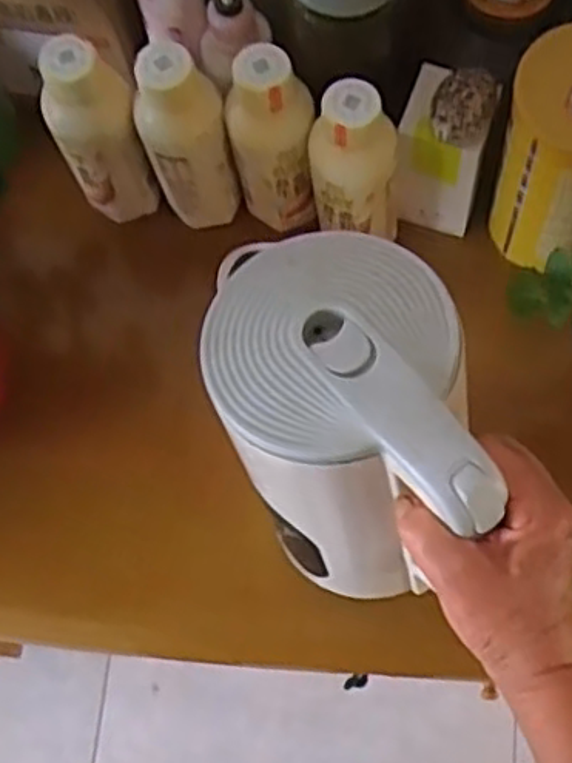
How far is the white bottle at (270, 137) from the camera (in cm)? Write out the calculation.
Edge pixels: (270, 43), (273, 230)
Actual size ~ 13.8 cm
Apparent size = sqrt((273 - 270)**2 + (230 - 43)**2) = 187 px
Focal length ~ 870 px
Depth = focal length * actual size / apparent size = 870 * 13.8 / 187 = 64.2 cm
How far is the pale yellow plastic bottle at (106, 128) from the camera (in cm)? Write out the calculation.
Edge pixels: (68, 34), (119, 223)
Actual size ~ 14.6 cm
Apparent size = sqrt((119 - 68)**2 + (223 - 34)**2) = 196 px
Depth = focal length * actual size / apparent size = 870 * 14.6 / 196 = 64.8 cm
